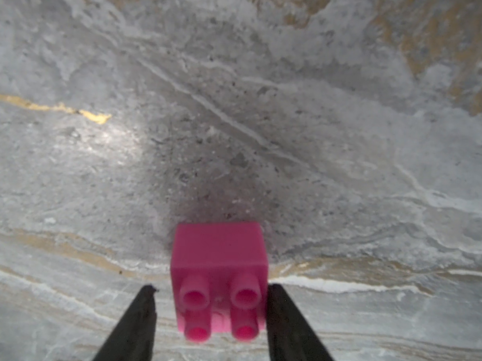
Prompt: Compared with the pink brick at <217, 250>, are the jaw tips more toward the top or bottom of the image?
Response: Bottom.

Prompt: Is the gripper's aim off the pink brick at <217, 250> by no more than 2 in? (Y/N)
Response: Y.

